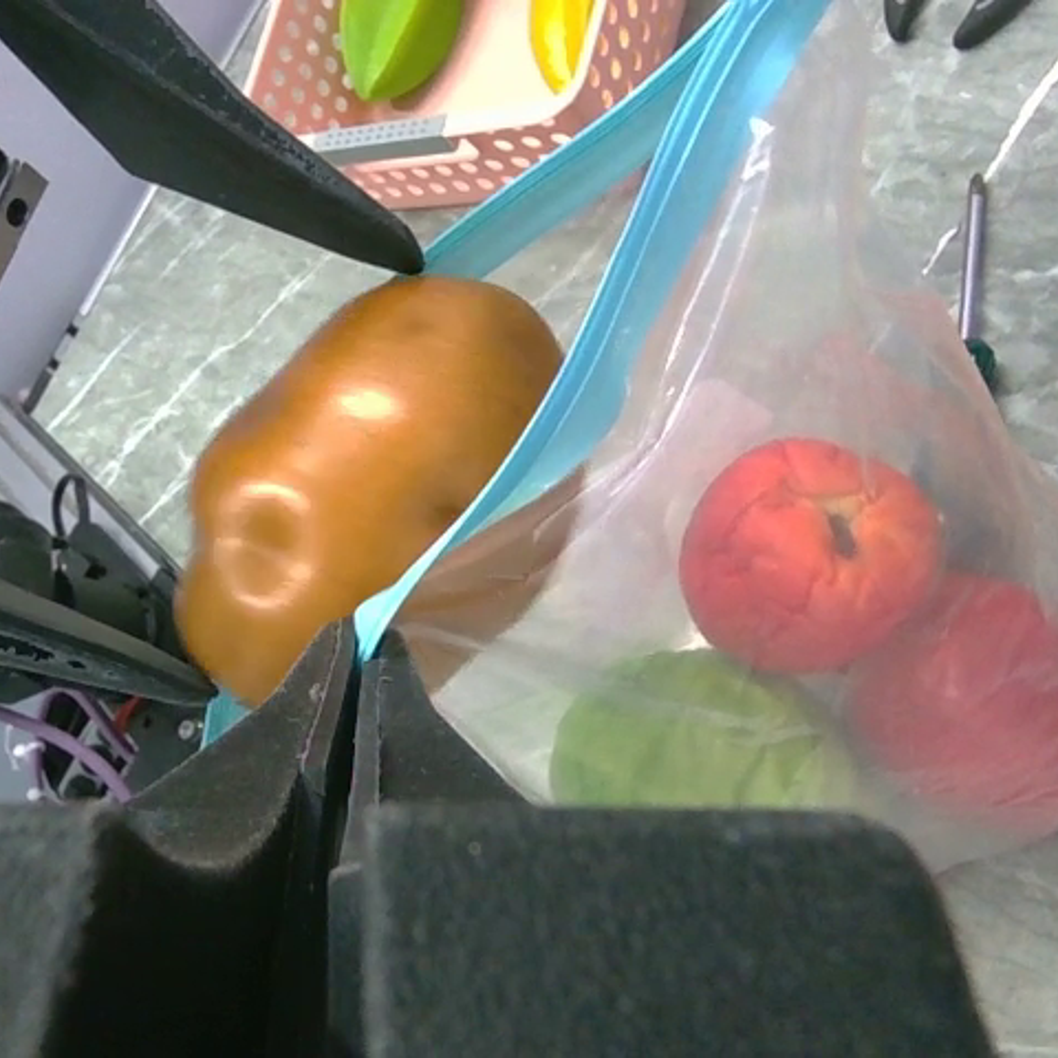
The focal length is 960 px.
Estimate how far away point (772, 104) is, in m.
0.144
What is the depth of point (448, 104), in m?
0.531
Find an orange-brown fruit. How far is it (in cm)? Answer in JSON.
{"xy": [351, 461], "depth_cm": 15.4}
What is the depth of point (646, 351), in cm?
14.4
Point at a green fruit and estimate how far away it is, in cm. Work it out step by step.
Pixel: (417, 45)
Edges: (342, 50), (452, 50)
Span in pixels = 452 − 342 = 110 px
True span ≈ 6.2 cm
Depth = focal length × true span ÷ span in pixels = 960 × 6.2 ÷ 110 = 54.1 cm
